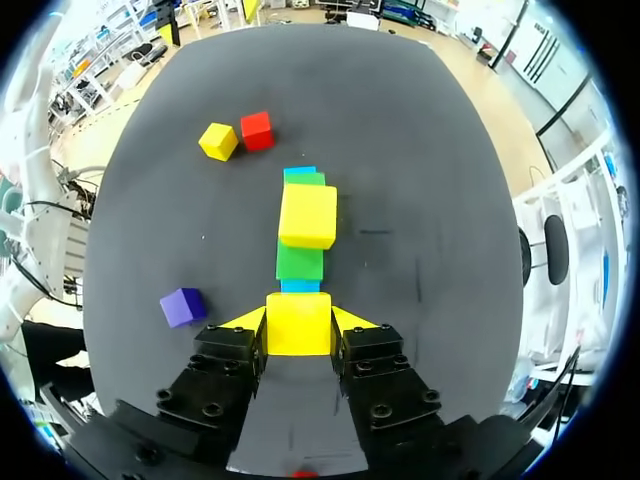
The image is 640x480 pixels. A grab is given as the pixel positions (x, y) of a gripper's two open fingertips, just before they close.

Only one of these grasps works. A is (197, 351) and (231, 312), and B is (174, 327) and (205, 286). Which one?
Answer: B

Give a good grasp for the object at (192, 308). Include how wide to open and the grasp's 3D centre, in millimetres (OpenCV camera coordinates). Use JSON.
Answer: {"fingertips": [[163, 312], [212, 288]], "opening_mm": 68, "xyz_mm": [-118, 67, 176]}

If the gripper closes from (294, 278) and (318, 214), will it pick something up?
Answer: No

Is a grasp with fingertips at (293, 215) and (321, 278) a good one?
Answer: No

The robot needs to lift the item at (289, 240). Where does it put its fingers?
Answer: [[268, 238], [346, 245]]

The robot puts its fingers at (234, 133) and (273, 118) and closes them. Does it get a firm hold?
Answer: No

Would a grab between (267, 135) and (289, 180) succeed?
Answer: No

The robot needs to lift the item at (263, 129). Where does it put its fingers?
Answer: [[252, 165], [273, 112]]

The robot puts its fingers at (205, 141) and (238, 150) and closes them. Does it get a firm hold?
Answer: Yes

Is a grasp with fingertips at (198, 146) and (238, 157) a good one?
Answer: Yes

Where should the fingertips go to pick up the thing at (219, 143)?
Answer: [[216, 165], [234, 129]]

